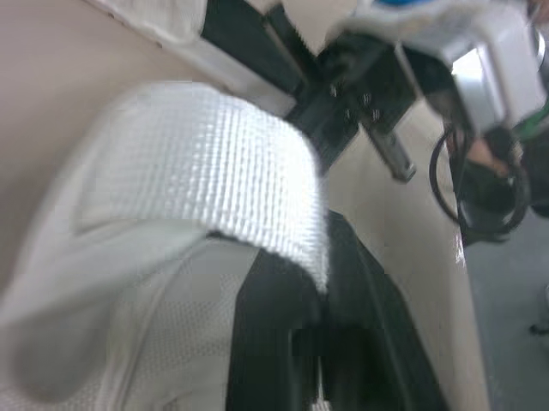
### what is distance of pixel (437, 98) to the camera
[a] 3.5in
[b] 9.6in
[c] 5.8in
[c]

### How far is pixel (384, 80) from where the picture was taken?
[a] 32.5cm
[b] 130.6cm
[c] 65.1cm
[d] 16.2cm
[d]

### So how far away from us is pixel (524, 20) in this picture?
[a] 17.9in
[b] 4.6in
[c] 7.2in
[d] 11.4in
[b]

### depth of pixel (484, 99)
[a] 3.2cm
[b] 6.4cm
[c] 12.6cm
[c]

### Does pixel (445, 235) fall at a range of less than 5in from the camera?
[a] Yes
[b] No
[b]

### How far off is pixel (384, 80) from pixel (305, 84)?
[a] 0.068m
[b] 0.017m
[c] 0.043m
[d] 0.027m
[c]

